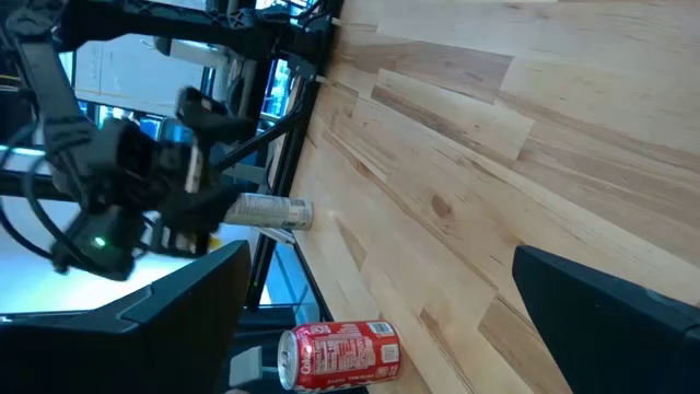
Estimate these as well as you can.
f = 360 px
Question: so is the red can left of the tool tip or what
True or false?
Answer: True.

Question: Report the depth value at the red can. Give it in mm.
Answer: 346 millimeters.

